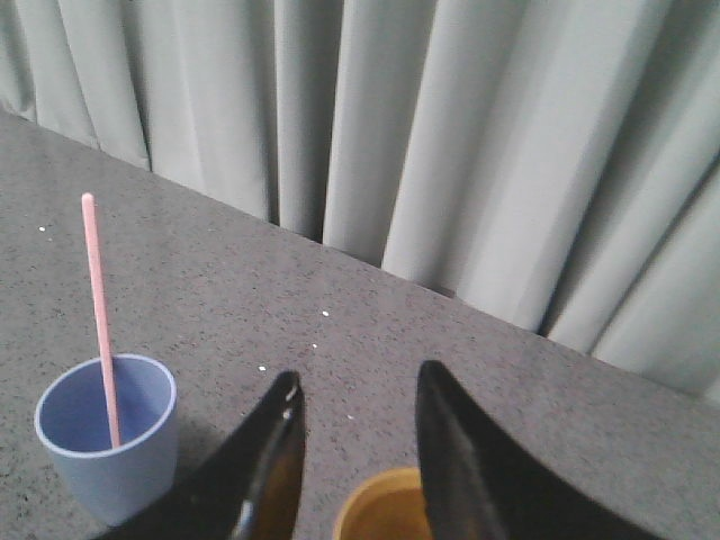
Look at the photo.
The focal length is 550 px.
- How much larger is the depth of the spot at (273, 101) than that of the spot at (205, 342)? Round it.
- Looks like 12 cm.
- Estimate the distance between the camera and the spot at (619, 475). Round it.
- Approximately 45 cm.
- Of the spot at (142, 69) and the spot at (333, 377), which one is farther from the camera?
- The spot at (142, 69).
- is the spot at (314, 196) behind the spot at (707, 430) depth-wise
Write 1 for yes and 0 for no.
- 1
- Using depth, how far is the spot at (619, 475) from the spot at (205, 342)? Round it.
- About 37 cm apart.
- Determine the distance from the spot at (707, 430) to the spot at (142, 69). Round it.
- Straight line: 72 cm.
- dist the spot at (333, 377) to the spot at (273, 101)? Round it.
- roughly 33 cm
